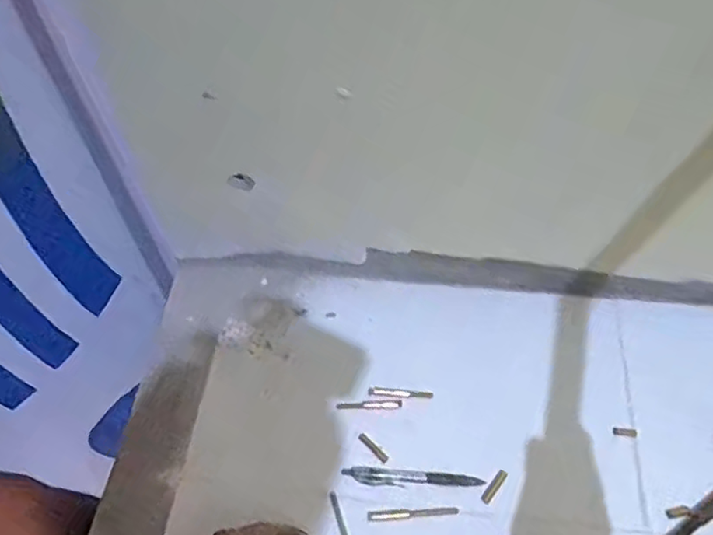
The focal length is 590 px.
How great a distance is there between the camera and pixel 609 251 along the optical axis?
0.628 m

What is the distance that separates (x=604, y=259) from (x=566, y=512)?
263 millimetres

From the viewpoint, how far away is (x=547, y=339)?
0.674m

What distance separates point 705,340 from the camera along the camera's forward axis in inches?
27.03

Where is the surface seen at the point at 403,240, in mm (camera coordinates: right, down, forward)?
(53, -30, 667)

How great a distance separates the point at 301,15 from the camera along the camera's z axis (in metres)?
0.529

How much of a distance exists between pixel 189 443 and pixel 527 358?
38.0 centimetres

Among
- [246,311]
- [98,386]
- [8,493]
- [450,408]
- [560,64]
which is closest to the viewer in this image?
[8,493]

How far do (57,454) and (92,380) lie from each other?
14.2 cm

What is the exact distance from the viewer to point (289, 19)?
0.527 meters

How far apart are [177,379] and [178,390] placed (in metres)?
0.014

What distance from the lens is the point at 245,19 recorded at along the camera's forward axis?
0.512m

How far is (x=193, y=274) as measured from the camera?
69.3 centimetres

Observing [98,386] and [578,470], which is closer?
[578,470]

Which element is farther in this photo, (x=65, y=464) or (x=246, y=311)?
(x=65, y=464)

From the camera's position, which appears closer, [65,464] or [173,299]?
[173,299]

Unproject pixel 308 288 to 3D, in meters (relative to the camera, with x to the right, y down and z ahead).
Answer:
(-0.057, 0.024, 0.694)

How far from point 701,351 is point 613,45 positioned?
0.365 m

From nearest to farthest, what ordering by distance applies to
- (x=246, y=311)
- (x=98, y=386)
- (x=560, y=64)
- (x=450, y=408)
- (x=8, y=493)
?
(x=8, y=493) < (x=560, y=64) < (x=450, y=408) < (x=246, y=311) < (x=98, y=386)

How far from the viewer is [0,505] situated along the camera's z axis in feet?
1.684

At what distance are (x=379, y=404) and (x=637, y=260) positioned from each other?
12.66 inches

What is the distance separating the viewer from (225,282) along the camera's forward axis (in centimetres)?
69.7

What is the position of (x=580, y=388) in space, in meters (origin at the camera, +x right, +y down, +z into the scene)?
(0.246, 0.133, 0.647)
